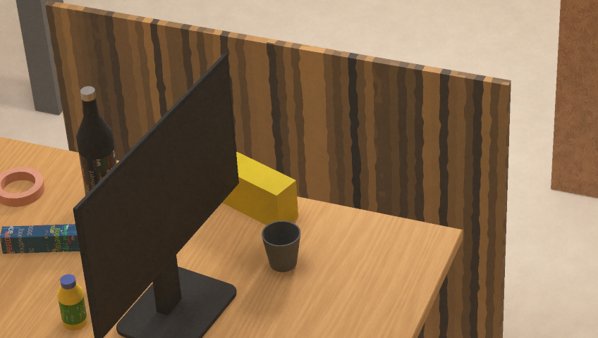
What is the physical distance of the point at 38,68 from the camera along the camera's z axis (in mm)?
5209

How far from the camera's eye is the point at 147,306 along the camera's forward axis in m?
3.512

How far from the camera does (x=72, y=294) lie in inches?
135.18

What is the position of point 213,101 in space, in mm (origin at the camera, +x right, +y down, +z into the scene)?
(-166, -130, 3398)

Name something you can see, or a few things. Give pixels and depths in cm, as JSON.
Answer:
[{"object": "cup", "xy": [281, 244], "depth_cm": 361.7}, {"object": "monitor", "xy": [161, 220], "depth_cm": 333.6}]

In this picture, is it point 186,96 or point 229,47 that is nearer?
point 186,96

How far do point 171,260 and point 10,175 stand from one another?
0.586 m

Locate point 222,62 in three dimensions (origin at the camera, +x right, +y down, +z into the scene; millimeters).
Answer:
(-148, -206, 3390)

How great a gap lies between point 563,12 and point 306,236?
1222 millimetres

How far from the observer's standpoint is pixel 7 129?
5.260 metres

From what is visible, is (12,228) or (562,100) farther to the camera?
(562,100)

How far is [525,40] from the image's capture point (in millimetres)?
5494

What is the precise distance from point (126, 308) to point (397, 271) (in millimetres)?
591

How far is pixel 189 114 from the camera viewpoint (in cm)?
332.4

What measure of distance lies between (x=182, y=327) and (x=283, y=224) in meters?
0.310

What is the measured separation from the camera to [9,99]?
5.379 m

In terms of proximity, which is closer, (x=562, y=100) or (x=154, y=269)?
(x=154, y=269)

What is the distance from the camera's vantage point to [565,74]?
183.29 inches
